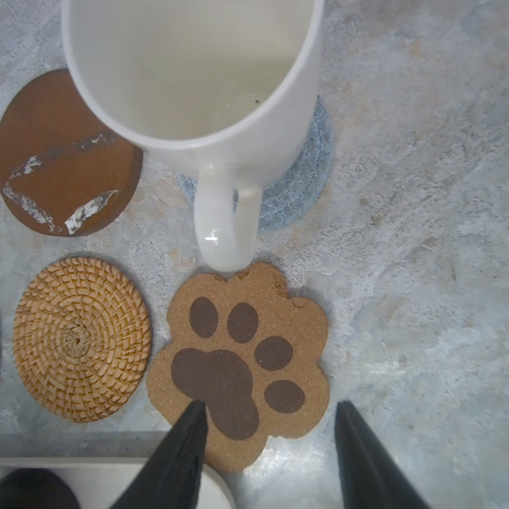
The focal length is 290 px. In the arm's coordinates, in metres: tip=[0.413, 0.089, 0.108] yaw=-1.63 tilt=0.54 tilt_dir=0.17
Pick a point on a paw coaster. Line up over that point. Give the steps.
Paw coaster: at (241, 361)
Going straight down, the gripper lands at: (286, 348)
Error right in the picture ≈ -0.029 m
Error up in the picture ≈ -0.008 m
Picture right, in the arm's axes = (cos(yaw), sin(yaw)) = (cos(-1.63), sin(-1.63)) = (-0.059, -0.998)
Picture up, in the arm's axes = (-sin(yaw), cos(yaw)) = (0.998, -0.059)
Move = error right × picture right + error up × picture up = -0.029 × (-0.059, -0.998) + (-0.008) × (0.998, -0.059) = (-0.006, 0.029) m
Goal = tip + move = (0.413, 0.089) + (-0.006, 0.029) = (0.407, 0.118) m
Length of the move = √((-0.006)² + 0.029²) = 0.030 m
Lined up before the move (within 0.02 m)? 0.030 ≥ 0.02, so no
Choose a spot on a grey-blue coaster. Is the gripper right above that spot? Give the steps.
Grey-blue coaster: at (294, 194)
Going straight down, the gripper lands at: (286, 348)
Error right in the picture ≈ 0.007 m
Error up in the picture ≈ 0.091 m
Picture right, in the arm's axes = (cos(yaw), sin(yaw)) = (cos(-1.63), sin(-1.63)) = (-0.059, -0.998)
Picture up, in the arm's axes = (-sin(yaw), cos(yaw)) = (0.998, -0.059)
Move = error right × picture right + error up × picture up = 0.007 × (-0.059, -0.998) + 0.091 × (0.998, -0.059) = (0.090, -0.012) m
Goal = tip + move = (0.413, 0.089) + (0.090, -0.012) = (0.503, 0.077) m
Length of the move = √(0.090² + (-0.012)²) = 0.091 m
Lined up (within 0.02 m)? 0.091 ≥ 0.02, so no
